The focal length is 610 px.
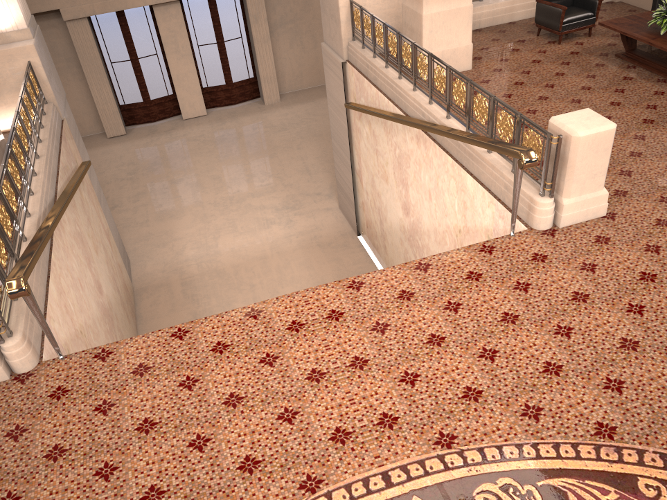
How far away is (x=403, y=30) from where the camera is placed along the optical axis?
8.45 metres

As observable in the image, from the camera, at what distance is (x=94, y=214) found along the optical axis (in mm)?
8564

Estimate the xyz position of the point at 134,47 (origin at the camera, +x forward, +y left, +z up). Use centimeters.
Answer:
(1494, 467, 472)

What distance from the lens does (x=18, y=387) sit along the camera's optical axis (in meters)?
4.22

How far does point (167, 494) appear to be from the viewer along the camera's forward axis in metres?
3.37

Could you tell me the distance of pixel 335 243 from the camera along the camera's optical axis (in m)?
10.7

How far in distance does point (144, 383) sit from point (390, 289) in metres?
1.93

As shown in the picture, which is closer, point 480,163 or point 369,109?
point 480,163

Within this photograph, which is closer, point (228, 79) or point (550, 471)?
point (550, 471)

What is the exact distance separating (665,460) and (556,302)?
1.39m

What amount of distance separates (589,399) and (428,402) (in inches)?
38.1

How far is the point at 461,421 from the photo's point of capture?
3.59m

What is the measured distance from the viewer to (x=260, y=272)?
401 inches

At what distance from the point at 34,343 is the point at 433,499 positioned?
3.09 m

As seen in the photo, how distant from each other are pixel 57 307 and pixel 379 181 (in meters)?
5.01

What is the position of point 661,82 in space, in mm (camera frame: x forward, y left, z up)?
(7354, -3817, 1932)

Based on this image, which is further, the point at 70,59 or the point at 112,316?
the point at 70,59

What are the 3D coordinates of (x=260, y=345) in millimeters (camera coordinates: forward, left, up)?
(4330, 522, -682)

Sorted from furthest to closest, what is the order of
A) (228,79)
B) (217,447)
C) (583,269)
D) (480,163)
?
(228,79) → (480,163) → (583,269) → (217,447)

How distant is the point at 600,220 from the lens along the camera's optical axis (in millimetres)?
5177

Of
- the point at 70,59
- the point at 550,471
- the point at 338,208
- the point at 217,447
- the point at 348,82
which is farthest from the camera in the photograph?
the point at 70,59

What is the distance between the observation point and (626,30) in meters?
7.61

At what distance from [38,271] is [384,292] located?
2901mm
